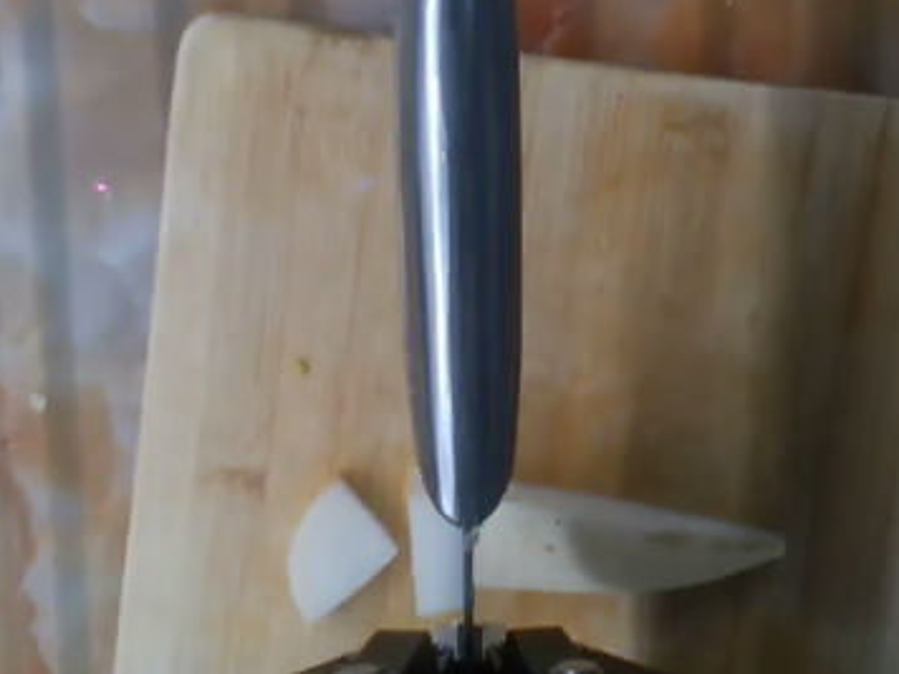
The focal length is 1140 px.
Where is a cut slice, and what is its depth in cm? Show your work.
Pixel: (337, 551)
Edge pixels: (291, 582), (371, 513)
Apparent size = √((371 - 291)² + (582 - 513)²) = 106 px
Physical size ≈ 3.1 cm
Distance from the camera = focal length · physical size / apparent size = 1140 · 3.1 / 106 = 33.3 cm
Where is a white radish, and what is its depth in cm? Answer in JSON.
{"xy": [622, 549], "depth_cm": 31.4}
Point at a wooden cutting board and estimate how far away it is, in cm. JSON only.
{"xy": [784, 291], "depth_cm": 31.9}
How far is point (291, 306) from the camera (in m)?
0.325
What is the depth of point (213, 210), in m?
0.322
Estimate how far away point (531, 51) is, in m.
0.331
